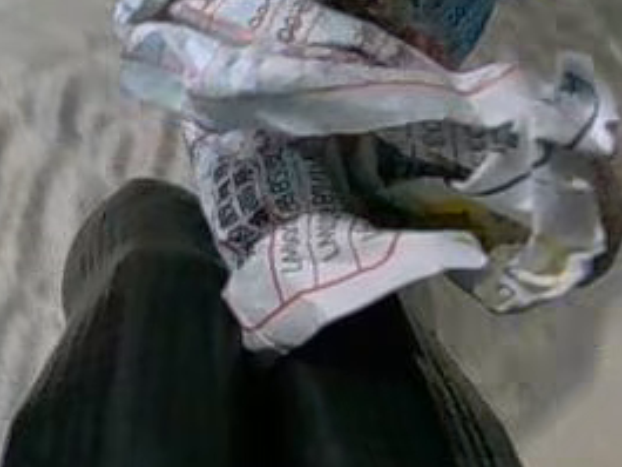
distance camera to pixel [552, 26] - 0.759 meters.
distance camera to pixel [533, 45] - 0.737 meters.
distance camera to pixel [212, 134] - 0.074 meters.
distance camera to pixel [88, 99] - 0.652 meters.
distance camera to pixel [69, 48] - 0.705 meters.
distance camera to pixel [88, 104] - 0.647 meters.
